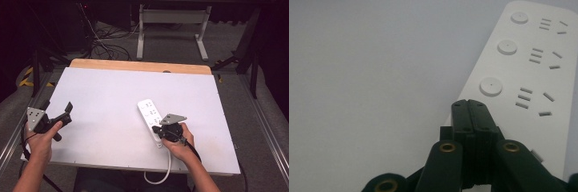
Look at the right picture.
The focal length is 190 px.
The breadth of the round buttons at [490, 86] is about 1.5 cm.
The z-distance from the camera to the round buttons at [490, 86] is 13.0 cm.
